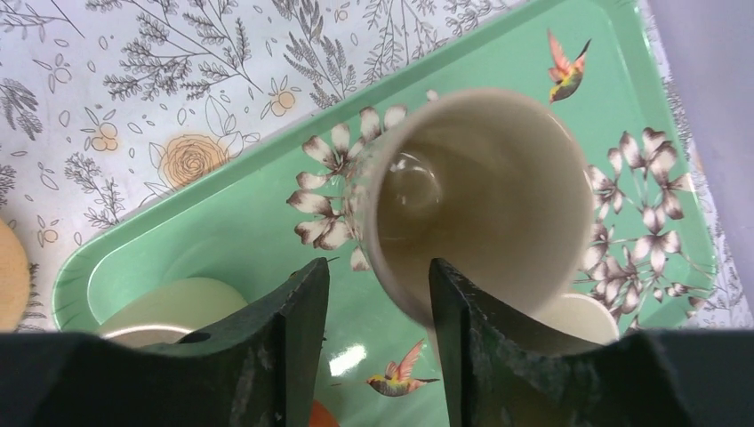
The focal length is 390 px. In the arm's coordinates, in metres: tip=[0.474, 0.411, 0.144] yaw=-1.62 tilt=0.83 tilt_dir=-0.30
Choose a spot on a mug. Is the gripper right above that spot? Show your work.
Mug: pixel (498, 178)
Where the gripper would land: (334, 230)
Error right in the picture ≈ 0.072 m
Error up in the picture ≈ 0.034 m
Picture right, in the arm's axes = (cos(yaw), sin(yaw)) = (cos(-1.62), sin(-1.62)) = (-0.049, -0.999)
Picture up, in the arm's axes = (-sin(yaw), cos(yaw)) = (0.999, -0.049)
Move = error right * picture right + error up * picture up = 0.072 * (-0.049, -0.999) + 0.034 * (0.999, -0.049) = (0.030, -0.074) m
Goal = tip + move = (0.474, 0.411) + (0.030, -0.074) = (0.504, 0.337) m
Length of the move = sqrt(0.030^2 + (-0.074)^2) = 0.080 m
Lined up (within 0.02 m)? 0.080 >= 0.02, so no
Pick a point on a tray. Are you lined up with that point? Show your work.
Tray: pixel (222, 222)
Where the gripper would land: (334, 230)
Error right in the picture ≈ -0.072 m
Error up in the picture ≈ 0.006 m
Picture right, in the arm's axes = (cos(yaw), sin(yaw)) = (cos(-1.62), sin(-1.62)) = (-0.049, -0.999)
Picture up, in the arm's axes = (-sin(yaw), cos(yaw)) = (0.999, -0.049)
Move = error right * picture right + error up * picture up = -0.072 * (-0.049, -0.999) + 0.006 * (0.999, -0.049) = (0.010, 0.072) m
Goal = tip + move = (0.474, 0.411) + (0.010, 0.072) = (0.484, 0.483) m
Length of the move = sqrt(0.010^2 + 0.072^2) = 0.073 m
Lined up (within 0.02 m)? 0.073 >= 0.02, so no
